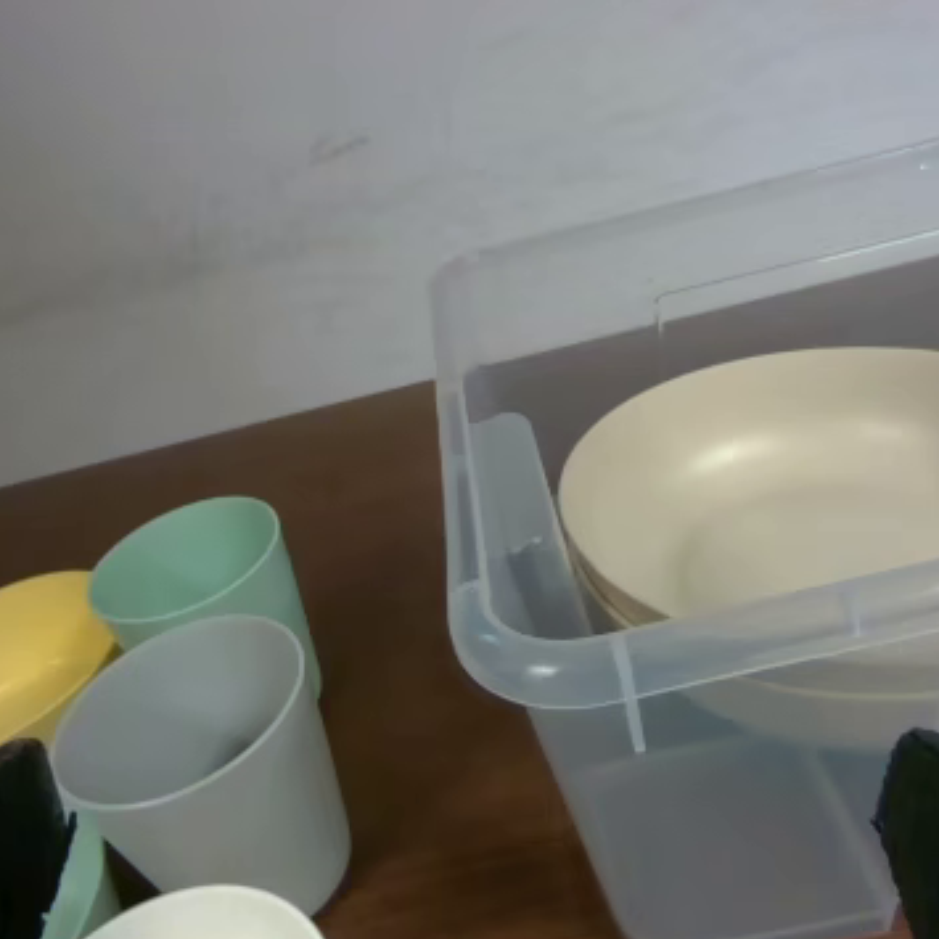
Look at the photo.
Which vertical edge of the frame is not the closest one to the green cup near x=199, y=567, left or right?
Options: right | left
right
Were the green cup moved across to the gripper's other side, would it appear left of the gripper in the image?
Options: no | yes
no
